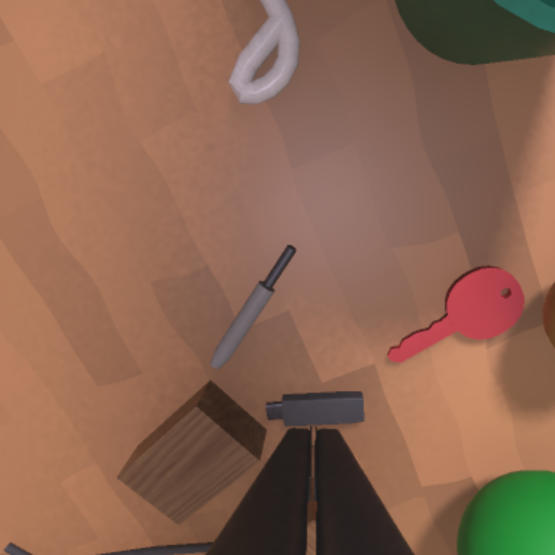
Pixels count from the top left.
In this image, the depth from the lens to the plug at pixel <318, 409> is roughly 16 cm.
